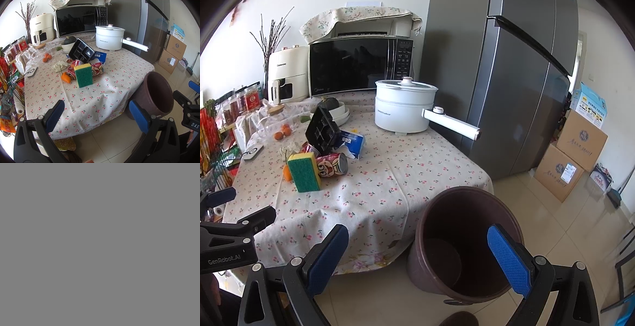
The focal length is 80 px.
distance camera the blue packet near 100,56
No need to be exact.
approx. 0.37 meters
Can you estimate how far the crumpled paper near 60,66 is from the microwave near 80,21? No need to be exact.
approx. 0.43 meters
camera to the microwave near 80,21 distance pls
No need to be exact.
approx. 0.49 meters
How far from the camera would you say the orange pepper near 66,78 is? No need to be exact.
approx. 0.31 meters
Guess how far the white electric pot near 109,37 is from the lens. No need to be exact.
approx. 0.47 meters
